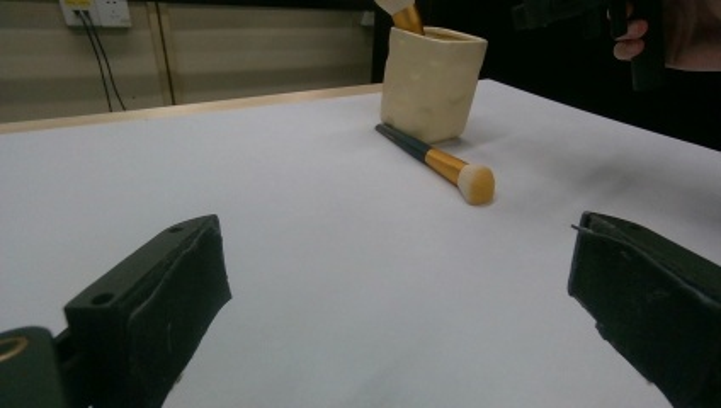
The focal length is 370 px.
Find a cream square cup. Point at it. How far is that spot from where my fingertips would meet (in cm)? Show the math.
Where the fingertips would meet: pixel (392, 228), depth ≈ 11.4 cm
Cream square cup: pixel (434, 63), depth ≈ 35.3 cm
Ahead = object depth − fingertip depth = 35.3 − 11.4 = 23.9 cm
Right of the fingertips ≈ 6.1 cm
Down from the fingertips ≈ -14.2 cm
Distance = √(ahead² + right² + down²) = √(23.9² + 6.1² + (-14.2)²) = 28.5 cm
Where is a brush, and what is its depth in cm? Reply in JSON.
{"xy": [470, 175], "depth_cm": 31.2}
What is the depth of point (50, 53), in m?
1.103
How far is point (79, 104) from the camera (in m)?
1.210
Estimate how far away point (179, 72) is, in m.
1.369
